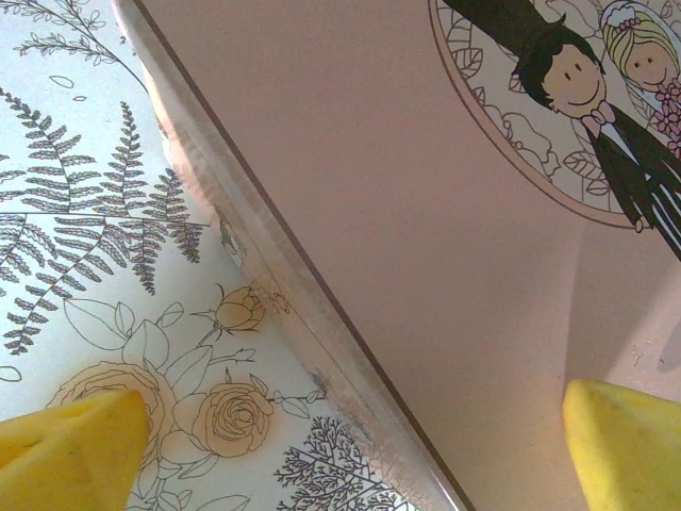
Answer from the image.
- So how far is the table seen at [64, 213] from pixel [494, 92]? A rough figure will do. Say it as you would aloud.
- one hundred fifty-one millimetres
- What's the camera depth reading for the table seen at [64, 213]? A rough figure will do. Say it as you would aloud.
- one hundred fifty-one millimetres
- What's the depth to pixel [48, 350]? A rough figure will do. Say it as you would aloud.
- one hundred forty millimetres
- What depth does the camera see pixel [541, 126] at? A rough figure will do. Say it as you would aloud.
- one hundred nine millimetres
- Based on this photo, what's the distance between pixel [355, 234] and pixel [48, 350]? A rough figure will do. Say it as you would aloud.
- one hundred twenty-one millimetres
